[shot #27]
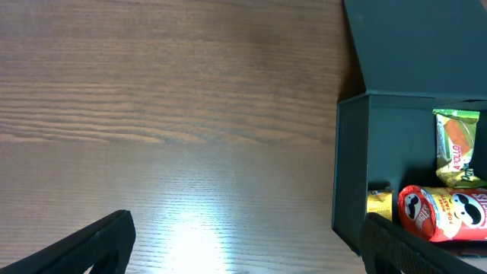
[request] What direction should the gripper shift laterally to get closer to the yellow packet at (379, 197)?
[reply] right
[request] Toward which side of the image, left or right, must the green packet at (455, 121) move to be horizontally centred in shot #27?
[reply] left
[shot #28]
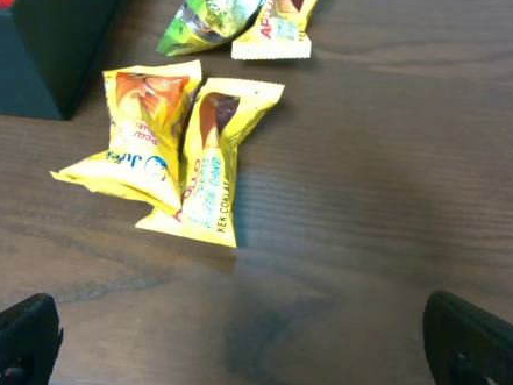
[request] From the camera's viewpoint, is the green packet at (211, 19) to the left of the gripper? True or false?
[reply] true
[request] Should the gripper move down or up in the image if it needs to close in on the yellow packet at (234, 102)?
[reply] up
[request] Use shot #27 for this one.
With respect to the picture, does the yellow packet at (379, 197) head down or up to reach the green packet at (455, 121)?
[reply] up
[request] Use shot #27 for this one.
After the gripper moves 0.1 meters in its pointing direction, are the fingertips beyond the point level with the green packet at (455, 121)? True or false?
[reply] false
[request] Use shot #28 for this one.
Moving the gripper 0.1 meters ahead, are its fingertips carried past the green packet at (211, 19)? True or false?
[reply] false
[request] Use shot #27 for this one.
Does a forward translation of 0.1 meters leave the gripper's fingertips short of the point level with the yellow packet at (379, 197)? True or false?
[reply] true
